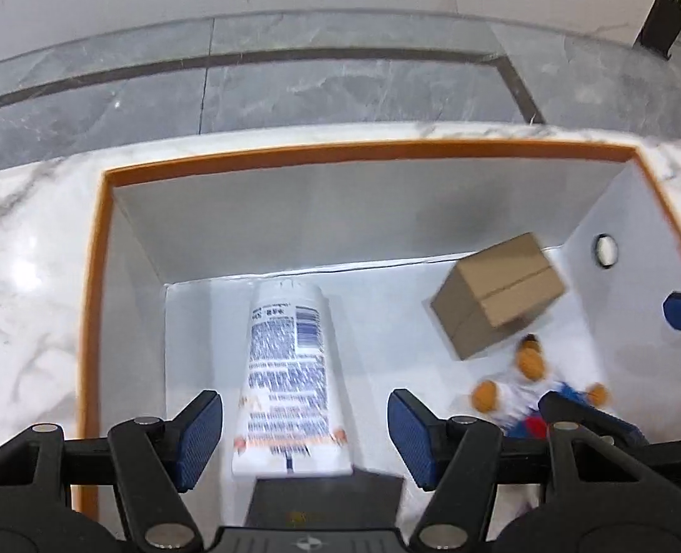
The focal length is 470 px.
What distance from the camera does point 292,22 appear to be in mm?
1152

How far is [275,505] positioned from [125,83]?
114.0 centimetres

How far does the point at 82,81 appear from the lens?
1031 mm

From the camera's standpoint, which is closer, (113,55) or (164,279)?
(164,279)

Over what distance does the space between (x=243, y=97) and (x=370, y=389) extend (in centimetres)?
91.9

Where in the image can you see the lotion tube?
[288,379]

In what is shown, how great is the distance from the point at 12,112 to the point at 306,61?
81.0 cm

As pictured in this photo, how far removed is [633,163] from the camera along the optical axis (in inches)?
9.33

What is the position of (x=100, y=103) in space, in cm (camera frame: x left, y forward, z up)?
(59.0, 99.7, 44.0)

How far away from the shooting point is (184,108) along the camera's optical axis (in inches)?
39.14

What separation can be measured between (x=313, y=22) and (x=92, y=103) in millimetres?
632

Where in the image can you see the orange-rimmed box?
[90,310]

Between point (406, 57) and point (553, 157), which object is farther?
point (406, 57)

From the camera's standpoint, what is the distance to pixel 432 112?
103.6 centimetres

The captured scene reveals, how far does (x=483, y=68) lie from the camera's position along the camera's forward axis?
1136mm

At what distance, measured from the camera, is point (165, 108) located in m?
0.99

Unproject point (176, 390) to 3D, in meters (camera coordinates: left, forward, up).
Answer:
(0.094, 0.251, -0.065)

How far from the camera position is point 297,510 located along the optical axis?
20.1 centimetres
